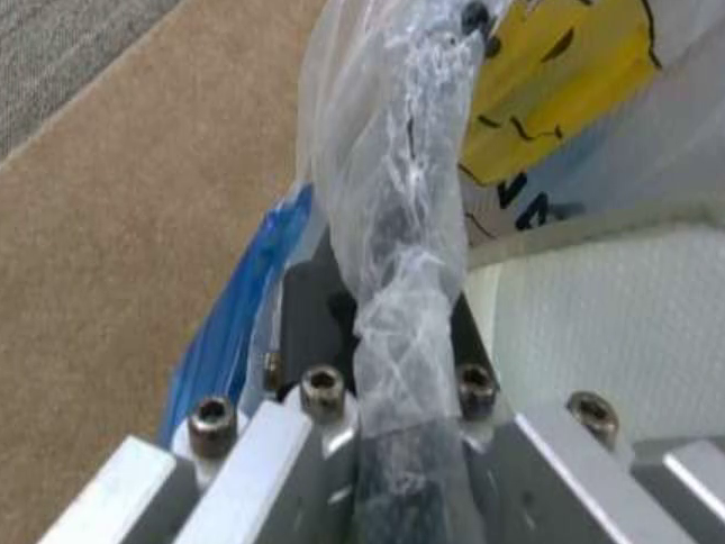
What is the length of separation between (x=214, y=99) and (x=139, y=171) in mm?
100

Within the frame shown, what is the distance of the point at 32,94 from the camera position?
489 mm

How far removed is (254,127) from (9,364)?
0.277 m

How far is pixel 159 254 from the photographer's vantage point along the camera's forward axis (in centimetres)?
46.4

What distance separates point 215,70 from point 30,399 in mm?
305

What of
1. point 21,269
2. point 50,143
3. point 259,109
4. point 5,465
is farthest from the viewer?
point 259,109

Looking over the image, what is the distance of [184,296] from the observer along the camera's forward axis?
0.456m

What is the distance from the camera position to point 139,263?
455 mm

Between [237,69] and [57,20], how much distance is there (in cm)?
18.7

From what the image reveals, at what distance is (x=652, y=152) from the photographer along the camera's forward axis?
0.202 metres

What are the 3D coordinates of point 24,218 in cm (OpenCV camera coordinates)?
(-28.8, -3.4, 43.8)

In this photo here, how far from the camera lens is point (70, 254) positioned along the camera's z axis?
1.440ft

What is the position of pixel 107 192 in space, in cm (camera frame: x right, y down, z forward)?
(-22.9, -5.4, 47.1)

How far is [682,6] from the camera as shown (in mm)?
174

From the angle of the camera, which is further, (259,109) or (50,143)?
(259,109)

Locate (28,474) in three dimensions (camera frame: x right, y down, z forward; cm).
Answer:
(-23.8, 10.9, 36.9)

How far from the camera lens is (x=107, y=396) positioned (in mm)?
406

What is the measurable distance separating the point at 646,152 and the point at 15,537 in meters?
0.407

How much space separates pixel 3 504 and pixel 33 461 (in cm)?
2.7

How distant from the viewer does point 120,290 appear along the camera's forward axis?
441 millimetres

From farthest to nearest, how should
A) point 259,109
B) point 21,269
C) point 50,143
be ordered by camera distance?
1. point 259,109
2. point 50,143
3. point 21,269

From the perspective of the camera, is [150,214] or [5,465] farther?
[150,214]

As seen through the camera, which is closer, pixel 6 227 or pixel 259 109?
pixel 6 227
